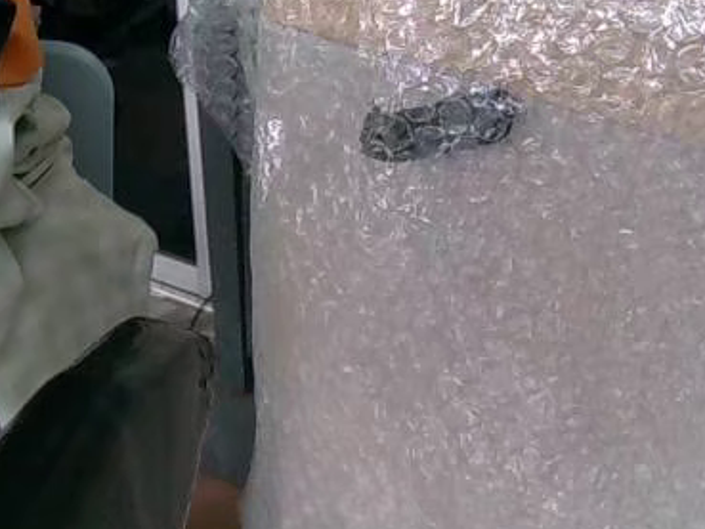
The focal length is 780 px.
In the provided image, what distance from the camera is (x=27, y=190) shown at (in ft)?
1.26

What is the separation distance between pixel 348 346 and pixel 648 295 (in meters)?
0.12

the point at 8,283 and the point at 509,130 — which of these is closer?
the point at 509,130

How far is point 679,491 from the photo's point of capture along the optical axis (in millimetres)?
240

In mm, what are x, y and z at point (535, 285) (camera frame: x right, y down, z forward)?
(58, 6, 243)

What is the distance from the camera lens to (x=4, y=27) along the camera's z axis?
1.266 feet

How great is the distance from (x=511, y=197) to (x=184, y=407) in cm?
16.2

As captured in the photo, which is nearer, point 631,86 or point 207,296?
point 631,86

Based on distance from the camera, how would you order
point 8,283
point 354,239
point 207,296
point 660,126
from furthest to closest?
point 207,296 > point 8,283 > point 354,239 > point 660,126

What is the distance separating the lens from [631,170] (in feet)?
0.70

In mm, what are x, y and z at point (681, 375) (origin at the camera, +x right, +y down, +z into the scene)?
(98, 33, 227)

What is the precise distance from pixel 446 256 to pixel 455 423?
65 millimetres

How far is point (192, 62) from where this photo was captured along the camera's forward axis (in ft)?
1.00

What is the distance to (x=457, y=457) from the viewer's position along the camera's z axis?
0.29 m

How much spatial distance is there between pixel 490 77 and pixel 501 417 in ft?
0.38

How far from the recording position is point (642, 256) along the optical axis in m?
0.22

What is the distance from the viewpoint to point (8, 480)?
65 millimetres

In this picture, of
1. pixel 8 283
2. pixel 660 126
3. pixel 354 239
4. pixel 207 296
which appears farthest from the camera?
pixel 207 296

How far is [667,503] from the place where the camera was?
24.3cm

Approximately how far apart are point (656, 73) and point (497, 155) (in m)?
0.05

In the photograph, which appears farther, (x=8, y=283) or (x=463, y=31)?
(x=8, y=283)

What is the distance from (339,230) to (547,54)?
0.10 metres

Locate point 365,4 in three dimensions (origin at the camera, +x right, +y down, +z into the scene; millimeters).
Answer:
(4, -79, 243)
